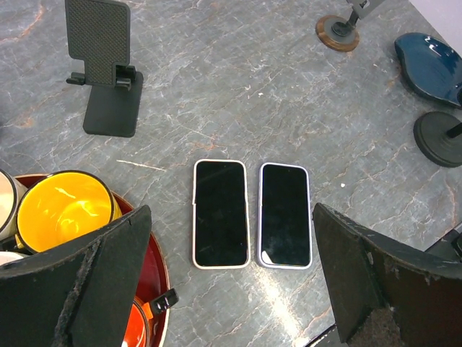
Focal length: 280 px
Which vertical edge of the frame is the closest one to the small black folding stand located at (98, 23), left or right?
=> Left
Reading the photo left to right like a line of English text, do you come to the small black folding stand located at (98, 23) after or before the photo's centre?
=> Before
